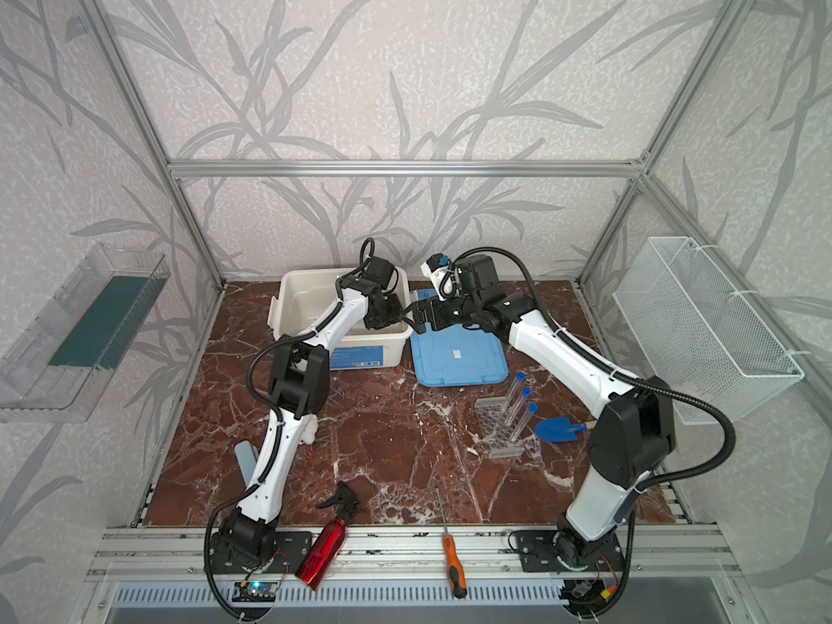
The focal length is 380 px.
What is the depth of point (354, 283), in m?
0.806
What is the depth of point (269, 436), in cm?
66.2
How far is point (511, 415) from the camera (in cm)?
88.8
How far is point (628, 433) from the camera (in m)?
0.461
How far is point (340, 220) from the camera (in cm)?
111.6
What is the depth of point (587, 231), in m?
1.148
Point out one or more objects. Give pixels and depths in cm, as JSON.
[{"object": "clear test tube rack", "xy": [494, 432], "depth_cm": 91.5}]
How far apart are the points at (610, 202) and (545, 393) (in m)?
0.568
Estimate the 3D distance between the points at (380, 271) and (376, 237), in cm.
32.6
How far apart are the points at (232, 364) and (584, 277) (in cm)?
112.0
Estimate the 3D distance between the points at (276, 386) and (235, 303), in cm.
60.4
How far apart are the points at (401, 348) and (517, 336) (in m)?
0.402
